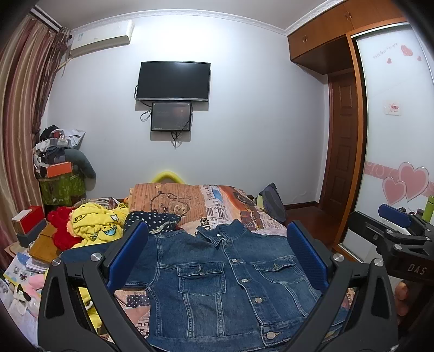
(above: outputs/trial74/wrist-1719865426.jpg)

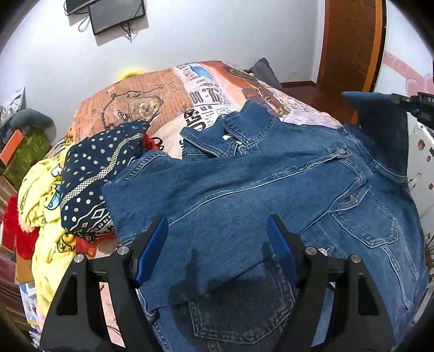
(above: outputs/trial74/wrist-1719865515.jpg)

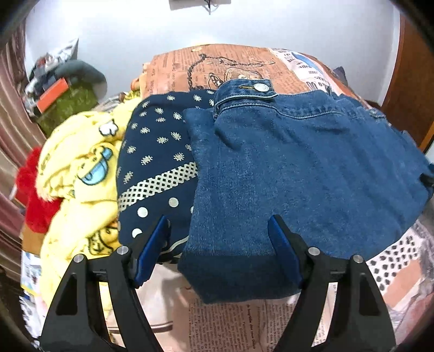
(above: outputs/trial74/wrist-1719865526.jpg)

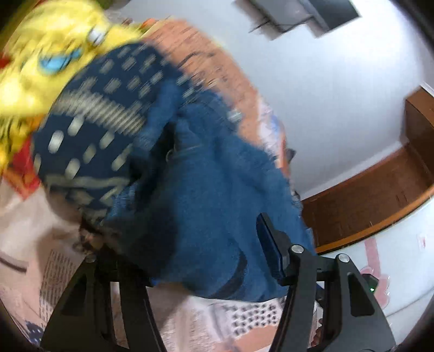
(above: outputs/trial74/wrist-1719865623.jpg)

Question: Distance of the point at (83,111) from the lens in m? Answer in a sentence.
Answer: It's 0.08m away.

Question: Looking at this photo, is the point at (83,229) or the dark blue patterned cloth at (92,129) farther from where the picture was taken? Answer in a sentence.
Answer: The point at (83,229) is the farther one.

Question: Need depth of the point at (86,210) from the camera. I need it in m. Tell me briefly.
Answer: Close to 0.09m.

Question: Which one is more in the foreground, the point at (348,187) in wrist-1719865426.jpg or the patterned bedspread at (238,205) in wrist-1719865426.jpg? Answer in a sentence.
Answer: The patterned bedspread at (238,205) in wrist-1719865426.jpg is nearer.

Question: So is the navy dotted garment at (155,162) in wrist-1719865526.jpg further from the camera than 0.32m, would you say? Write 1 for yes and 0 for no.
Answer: 0

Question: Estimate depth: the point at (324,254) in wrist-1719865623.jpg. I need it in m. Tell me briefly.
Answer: Estimated at 1.02m.

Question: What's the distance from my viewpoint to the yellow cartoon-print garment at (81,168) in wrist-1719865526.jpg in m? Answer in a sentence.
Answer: I'd estimate 0.20m.

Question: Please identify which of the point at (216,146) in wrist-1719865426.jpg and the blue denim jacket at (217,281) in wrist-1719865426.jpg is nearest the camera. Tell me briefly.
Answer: Looks like the blue denim jacket at (217,281) in wrist-1719865426.jpg.

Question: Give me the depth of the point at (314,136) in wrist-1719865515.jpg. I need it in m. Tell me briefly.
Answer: 0.30m from the camera.

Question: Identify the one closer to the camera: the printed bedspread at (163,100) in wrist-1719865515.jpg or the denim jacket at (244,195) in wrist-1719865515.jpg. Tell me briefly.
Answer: The denim jacket, it seems.

